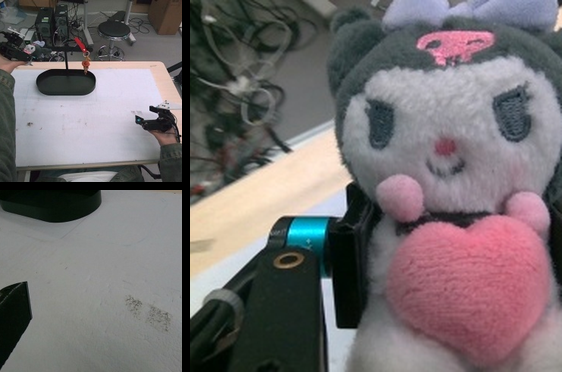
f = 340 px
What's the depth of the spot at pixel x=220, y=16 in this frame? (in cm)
~136 cm

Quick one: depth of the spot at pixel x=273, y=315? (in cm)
~6 cm

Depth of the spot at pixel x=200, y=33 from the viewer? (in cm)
~121 cm

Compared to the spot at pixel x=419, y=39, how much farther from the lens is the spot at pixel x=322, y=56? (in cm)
~129 cm

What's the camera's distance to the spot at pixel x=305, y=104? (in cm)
~126 cm

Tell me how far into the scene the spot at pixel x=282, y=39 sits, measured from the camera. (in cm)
~142 cm

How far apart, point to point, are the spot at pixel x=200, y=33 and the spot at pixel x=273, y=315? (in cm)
~140 cm

